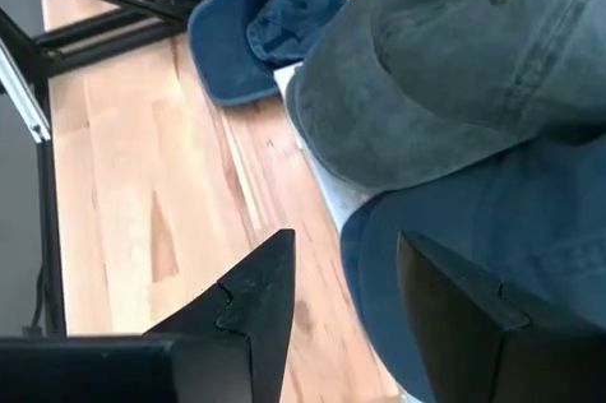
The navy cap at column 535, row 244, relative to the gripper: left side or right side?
I'm going with right.
